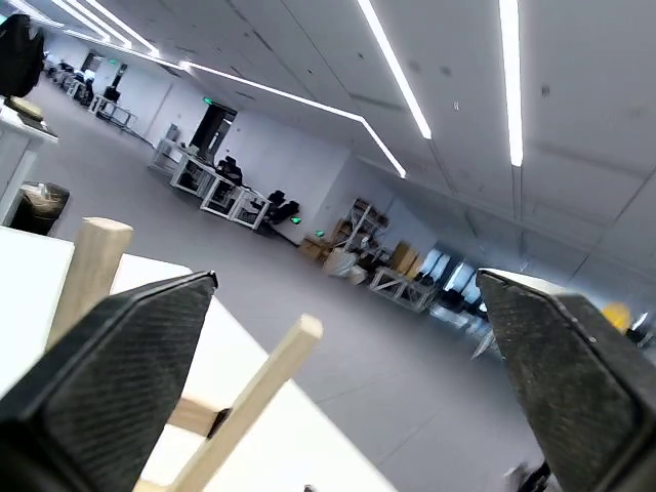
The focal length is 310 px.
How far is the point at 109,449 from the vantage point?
57 mm

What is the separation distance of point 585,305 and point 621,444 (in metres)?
0.026

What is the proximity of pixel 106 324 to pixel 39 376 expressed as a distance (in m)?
0.012

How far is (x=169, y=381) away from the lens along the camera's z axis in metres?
0.077

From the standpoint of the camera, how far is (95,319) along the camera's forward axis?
0.059 metres

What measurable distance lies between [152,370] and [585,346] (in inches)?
3.47

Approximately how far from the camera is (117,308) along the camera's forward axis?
6.1 cm

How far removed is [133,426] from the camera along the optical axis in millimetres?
63

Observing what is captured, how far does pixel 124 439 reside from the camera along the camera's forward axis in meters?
0.060

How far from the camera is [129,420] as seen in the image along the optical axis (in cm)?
6.2

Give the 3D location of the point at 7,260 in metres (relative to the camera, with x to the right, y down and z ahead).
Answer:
(-0.518, -0.001, 0.483)

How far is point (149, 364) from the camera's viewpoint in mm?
68

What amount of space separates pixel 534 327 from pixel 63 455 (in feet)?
0.299

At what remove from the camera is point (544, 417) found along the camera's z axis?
2.68 inches

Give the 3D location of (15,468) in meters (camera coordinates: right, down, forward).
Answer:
(-0.045, 0.029, 0.042)

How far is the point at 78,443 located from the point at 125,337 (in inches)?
0.71

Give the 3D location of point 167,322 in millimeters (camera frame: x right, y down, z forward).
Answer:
(-40, 15, 75)
